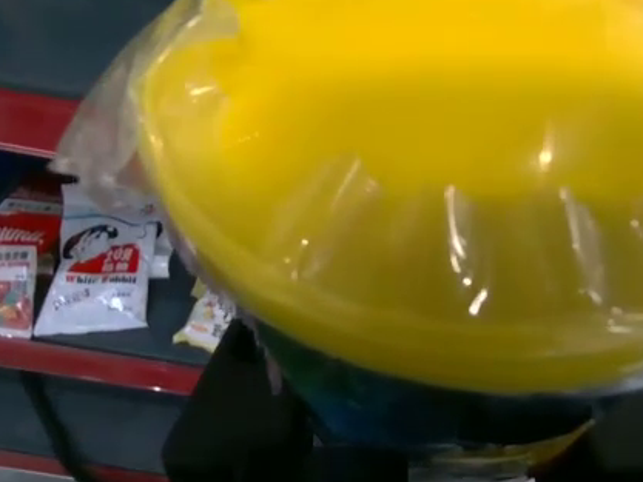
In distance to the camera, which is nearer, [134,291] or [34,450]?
[134,291]

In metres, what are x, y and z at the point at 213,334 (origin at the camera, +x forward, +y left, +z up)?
(0.669, 0.137, -0.121)

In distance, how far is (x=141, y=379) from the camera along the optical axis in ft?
2.260

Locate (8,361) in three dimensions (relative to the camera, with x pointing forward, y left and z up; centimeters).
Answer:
(70.5, 40.6, -15.7)

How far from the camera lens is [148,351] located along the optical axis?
26.52 inches

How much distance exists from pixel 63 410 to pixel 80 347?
1.383 feet

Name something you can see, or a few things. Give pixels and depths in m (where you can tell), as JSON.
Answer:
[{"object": "can", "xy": [495, 153]}, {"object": "shelf", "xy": [31, 22], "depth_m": 0.382}]

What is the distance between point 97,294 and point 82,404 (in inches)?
17.50

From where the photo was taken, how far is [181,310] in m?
0.707

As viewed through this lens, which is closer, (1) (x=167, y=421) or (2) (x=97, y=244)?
(2) (x=97, y=244)

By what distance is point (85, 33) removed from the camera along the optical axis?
37.6 cm

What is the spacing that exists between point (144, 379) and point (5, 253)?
0.810 feet

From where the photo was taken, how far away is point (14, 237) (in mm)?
712

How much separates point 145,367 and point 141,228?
188mm

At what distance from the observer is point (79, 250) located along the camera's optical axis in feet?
2.322

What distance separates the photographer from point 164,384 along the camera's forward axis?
2.257 ft

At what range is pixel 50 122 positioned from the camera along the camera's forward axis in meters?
0.334
